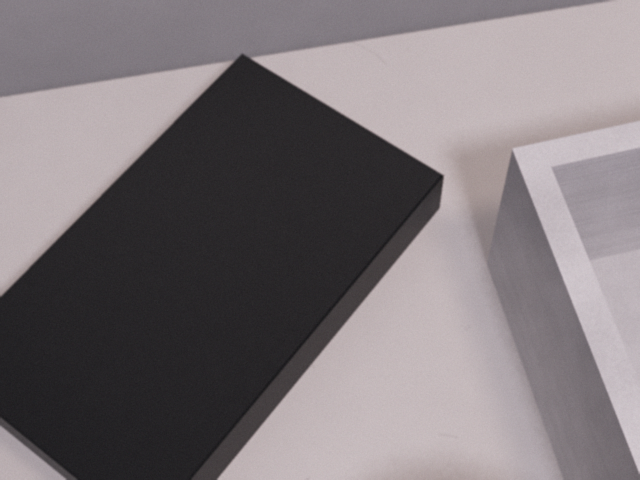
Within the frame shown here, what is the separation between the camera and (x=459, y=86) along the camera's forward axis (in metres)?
0.45

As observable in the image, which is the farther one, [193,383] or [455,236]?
[455,236]

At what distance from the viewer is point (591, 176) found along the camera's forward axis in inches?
13.66

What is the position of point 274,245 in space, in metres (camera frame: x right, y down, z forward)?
(-0.016, 0.002, 0.383)

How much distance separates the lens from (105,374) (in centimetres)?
36.1

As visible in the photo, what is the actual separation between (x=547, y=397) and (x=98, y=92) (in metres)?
0.21

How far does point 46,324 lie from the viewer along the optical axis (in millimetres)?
370

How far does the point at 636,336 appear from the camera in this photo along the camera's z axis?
38.6cm

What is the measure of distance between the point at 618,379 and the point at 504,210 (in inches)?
3.19

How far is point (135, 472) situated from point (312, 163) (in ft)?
0.41

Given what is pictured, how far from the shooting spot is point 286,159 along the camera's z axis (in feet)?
1.31

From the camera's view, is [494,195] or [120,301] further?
[494,195]

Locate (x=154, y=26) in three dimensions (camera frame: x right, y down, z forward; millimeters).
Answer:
(-82, -106, 549)

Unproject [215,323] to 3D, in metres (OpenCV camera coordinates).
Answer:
(-0.035, 0.028, 0.369)

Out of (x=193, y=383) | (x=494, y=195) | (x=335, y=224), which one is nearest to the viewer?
(x=193, y=383)

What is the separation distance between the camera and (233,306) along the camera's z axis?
0.37 m

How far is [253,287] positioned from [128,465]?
0.236 feet

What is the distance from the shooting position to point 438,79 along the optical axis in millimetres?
447

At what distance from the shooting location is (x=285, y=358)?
36.2 centimetres

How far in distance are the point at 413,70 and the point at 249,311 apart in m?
0.14

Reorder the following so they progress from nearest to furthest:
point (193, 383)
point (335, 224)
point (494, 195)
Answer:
point (193, 383) < point (335, 224) < point (494, 195)

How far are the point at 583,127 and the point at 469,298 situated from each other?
8.9 centimetres

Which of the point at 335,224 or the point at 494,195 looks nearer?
the point at 335,224
